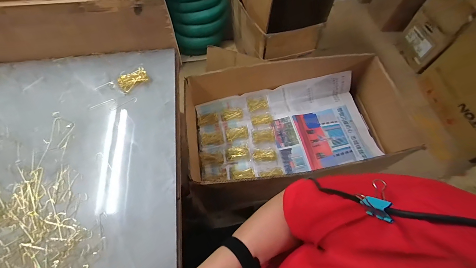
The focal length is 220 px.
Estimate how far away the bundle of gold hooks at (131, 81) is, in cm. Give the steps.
Opposite edges: (118, 87), (145, 70)
Actual size ≈ 7.8 cm
Apparent size = sqrt((145 - 118)^2 + (87 - 70)^2) = 32 px
Depth = focal length * actual size / apparent size = 220 * 7.8 / 32 = 53.6 cm
